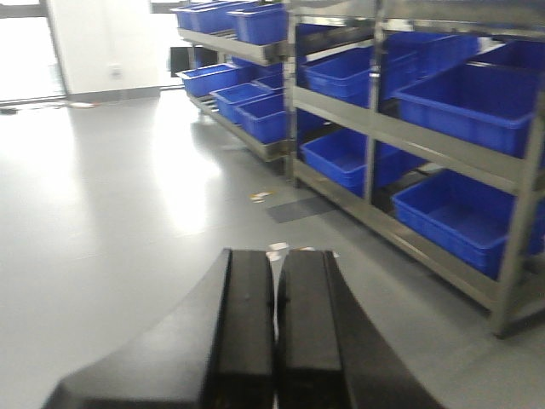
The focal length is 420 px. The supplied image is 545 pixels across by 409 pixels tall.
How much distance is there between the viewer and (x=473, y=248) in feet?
4.425

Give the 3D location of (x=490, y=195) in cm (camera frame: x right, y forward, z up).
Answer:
(85.0, 157.9, -3.7)

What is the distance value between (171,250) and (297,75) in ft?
3.374

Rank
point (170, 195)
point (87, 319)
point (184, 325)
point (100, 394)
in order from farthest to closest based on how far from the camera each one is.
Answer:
point (170, 195) → point (87, 319) → point (184, 325) → point (100, 394)

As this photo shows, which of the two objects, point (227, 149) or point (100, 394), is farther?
point (227, 149)

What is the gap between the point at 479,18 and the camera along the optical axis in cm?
117.5

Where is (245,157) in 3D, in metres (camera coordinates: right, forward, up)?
(-0.110, 2.701, 0.184)

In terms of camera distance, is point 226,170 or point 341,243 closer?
point 341,243

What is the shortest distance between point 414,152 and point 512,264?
0.469m

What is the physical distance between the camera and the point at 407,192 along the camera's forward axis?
1.600m

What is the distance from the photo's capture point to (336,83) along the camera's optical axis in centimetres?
177.8

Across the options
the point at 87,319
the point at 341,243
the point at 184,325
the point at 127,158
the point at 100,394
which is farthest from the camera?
the point at 127,158

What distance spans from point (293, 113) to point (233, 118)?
1.900ft

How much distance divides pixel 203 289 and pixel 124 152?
9.509 ft

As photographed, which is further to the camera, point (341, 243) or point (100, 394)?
point (341, 243)

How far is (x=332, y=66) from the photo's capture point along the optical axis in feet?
6.533

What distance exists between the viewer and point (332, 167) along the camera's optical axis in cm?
192.3

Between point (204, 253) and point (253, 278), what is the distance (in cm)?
167.1

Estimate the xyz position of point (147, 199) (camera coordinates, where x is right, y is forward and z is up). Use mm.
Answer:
(-597, 2188, -73)

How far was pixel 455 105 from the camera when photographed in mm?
1612

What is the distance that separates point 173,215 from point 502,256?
138.4 cm

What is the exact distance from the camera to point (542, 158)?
1123mm

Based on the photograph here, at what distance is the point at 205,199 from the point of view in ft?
7.129
